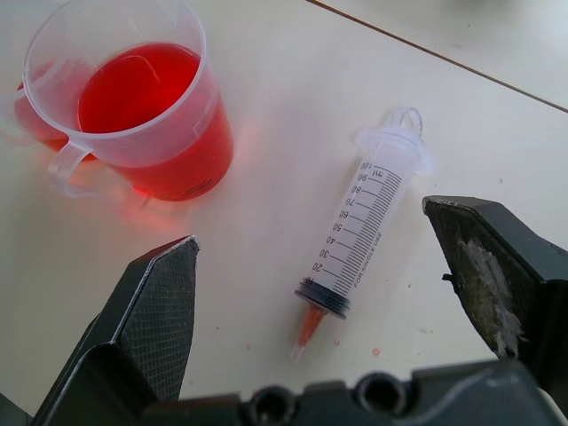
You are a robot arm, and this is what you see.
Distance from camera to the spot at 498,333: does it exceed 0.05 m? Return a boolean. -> True
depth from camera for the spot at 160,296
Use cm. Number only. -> 7.4
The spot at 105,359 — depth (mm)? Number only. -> 59
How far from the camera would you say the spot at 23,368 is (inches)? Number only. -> 8.7
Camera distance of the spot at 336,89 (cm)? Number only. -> 27.7
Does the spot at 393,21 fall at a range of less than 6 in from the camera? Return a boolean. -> False
